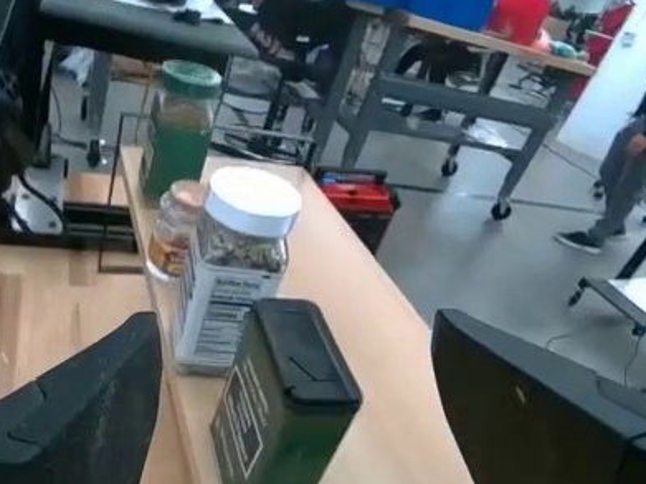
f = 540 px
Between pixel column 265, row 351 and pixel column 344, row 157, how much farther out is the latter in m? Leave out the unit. 2.76
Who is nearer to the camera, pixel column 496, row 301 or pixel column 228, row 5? pixel column 228, row 5
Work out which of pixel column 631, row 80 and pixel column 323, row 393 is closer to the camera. pixel column 323, row 393
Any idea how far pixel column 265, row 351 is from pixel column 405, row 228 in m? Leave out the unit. 2.79
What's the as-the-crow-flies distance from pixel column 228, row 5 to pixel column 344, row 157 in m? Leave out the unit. 1.79
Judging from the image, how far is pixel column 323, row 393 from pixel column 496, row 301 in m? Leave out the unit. 2.54
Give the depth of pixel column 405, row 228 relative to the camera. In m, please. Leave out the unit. 2.96
